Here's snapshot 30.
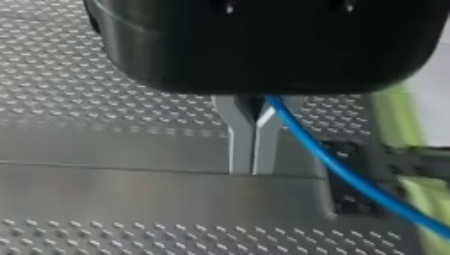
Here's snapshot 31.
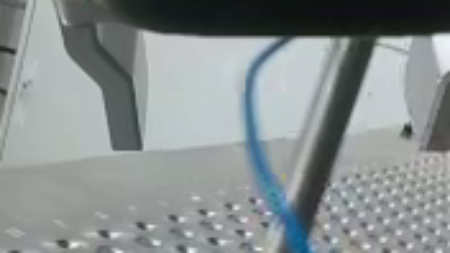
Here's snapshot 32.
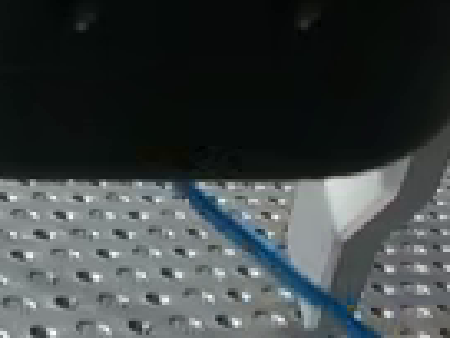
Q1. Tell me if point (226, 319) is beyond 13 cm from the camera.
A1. yes

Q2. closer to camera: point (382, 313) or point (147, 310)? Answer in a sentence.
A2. That would be point (147, 310).

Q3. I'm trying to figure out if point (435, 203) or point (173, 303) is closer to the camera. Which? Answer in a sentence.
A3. Pretty sure it's point (173, 303).

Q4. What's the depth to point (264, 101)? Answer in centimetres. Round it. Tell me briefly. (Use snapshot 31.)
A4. About 131 cm.

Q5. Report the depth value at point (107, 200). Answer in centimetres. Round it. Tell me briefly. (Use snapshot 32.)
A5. 34 cm.

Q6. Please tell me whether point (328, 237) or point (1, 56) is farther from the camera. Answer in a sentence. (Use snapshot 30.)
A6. Point (1, 56) is the more distant one.

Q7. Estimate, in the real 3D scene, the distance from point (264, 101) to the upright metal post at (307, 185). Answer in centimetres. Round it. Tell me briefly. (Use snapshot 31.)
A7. Approximately 110 cm.

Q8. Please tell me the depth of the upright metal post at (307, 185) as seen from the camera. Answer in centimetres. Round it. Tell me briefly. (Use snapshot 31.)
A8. Approximately 21 cm.

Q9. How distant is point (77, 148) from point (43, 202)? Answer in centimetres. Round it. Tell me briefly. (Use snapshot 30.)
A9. Best guess: 7 cm.

